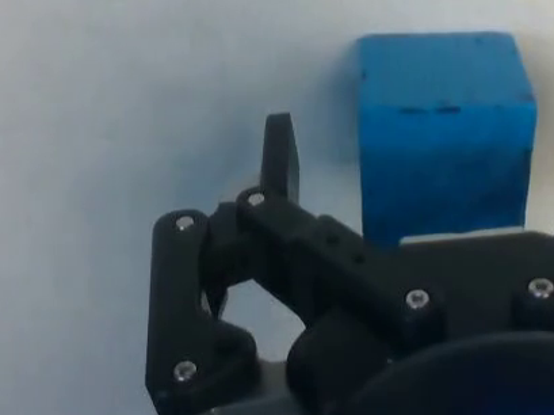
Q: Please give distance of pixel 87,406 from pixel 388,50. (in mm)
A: About 224 millimetres apart.
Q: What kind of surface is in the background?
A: A plain, whitish surface
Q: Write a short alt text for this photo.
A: A black robotic gripper beside a blue block on a plain pale surface.
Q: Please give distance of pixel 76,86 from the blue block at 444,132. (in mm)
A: roughly 136 millimetres
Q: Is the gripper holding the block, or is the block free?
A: Free, not held
